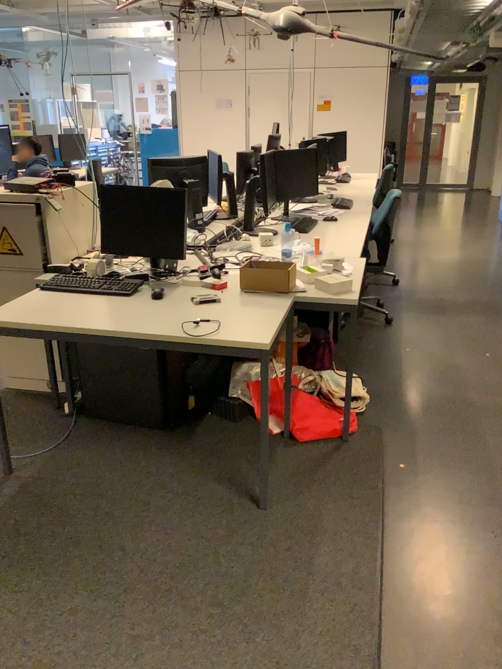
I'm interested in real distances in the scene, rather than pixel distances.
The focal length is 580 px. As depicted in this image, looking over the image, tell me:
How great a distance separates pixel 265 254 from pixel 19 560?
201 cm

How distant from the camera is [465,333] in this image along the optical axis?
4.21 meters

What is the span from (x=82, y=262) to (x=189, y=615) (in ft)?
6.04

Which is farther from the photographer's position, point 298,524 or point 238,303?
point 238,303

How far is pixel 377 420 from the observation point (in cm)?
304

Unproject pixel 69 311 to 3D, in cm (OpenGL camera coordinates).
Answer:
(-76, 10, -241)

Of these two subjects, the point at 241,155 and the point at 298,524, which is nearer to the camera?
the point at 298,524

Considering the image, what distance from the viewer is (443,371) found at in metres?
3.61

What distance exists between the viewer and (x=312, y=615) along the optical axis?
1.85 meters

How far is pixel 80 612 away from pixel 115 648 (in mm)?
192

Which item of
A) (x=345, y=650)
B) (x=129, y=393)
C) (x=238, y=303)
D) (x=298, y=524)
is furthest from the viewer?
(x=129, y=393)

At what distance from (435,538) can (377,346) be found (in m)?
1.90

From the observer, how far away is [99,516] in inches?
90.4

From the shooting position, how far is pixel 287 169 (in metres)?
4.39

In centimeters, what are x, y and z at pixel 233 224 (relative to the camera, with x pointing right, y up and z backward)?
(-13, 77, -407)

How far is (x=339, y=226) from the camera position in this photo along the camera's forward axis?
4225 mm

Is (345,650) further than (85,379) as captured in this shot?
No

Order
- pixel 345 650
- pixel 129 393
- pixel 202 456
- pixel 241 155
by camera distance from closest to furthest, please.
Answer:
pixel 345 650 → pixel 202 456 → pixel 129 393 → pixel 241 155

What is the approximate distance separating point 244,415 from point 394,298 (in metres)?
2.40

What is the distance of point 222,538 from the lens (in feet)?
7.16

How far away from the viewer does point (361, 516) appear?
7.56 feet

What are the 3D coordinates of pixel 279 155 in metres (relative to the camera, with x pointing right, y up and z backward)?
(0.21, 1.34, -4.36)

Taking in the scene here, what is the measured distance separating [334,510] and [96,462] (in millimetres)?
1098
